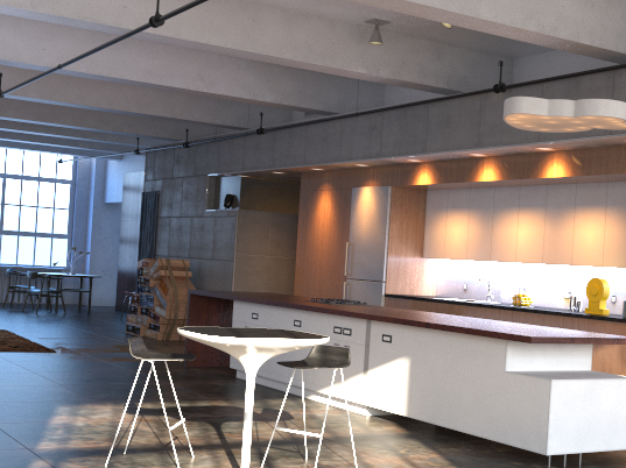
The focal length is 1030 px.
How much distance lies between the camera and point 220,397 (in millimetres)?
10421

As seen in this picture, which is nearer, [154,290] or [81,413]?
[81,413]

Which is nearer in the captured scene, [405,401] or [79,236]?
[405,401]

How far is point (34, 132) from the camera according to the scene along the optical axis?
20066 mm

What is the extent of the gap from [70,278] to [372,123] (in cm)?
1481

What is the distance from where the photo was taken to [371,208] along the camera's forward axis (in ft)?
44.8

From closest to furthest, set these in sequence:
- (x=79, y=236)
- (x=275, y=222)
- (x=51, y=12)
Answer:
(x=51, y=12) → (x=275, y=222) → (x=79, y=236)

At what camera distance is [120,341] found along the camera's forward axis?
16.3 m

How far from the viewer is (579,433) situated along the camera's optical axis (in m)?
7.40

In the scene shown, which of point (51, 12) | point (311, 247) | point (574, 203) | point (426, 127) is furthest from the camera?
point (311, 247)

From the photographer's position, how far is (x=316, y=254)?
15.0 meters

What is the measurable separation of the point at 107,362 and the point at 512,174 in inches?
219

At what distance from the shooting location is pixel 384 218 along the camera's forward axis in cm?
1339

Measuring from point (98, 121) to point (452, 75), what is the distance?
344 inches

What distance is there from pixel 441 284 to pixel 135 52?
4793mm

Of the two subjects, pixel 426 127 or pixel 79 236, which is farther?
pixel 79 236

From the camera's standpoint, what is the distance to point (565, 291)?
11.4 metres

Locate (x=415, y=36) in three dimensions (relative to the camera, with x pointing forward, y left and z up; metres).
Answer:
(11.50, -1.14, 2.19)

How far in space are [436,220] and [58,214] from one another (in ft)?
48.4

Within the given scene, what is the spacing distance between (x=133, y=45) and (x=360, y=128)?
2913mm

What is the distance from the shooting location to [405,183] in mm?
13089

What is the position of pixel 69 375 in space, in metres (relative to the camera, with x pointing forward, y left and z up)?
(11.70, 2.62, -1.55)

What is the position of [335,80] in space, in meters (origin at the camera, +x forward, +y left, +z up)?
(14.37, -0.31, 2.10)
